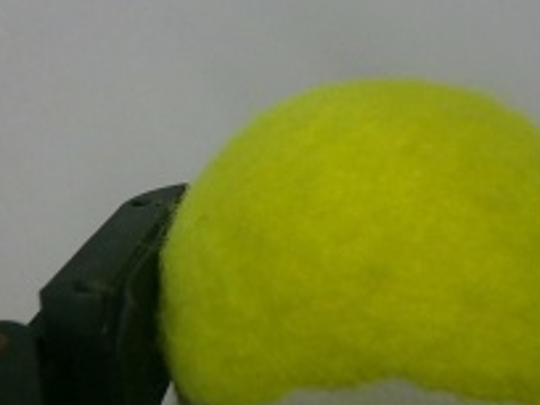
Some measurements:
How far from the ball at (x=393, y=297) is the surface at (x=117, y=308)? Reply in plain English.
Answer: About 3.3 cm, straight-line.
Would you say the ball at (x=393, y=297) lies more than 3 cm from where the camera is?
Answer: Yes.
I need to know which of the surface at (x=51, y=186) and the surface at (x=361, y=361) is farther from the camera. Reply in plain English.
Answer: My answer is the surface at (x=51, y=186).
